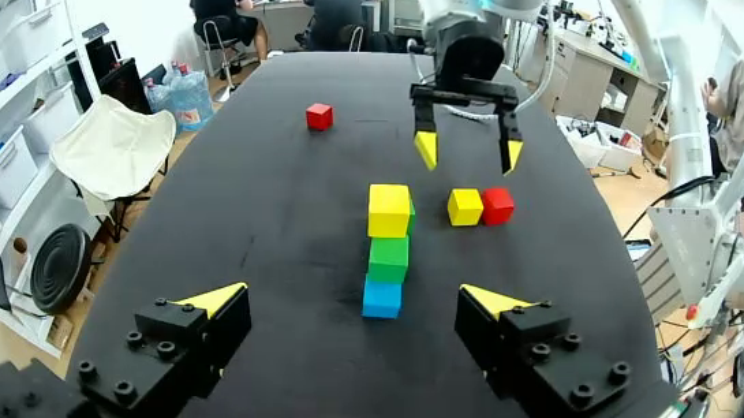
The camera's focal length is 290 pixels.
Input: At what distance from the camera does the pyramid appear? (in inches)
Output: 8.5 inches
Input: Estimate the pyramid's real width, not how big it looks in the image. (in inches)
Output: 1.2 inches
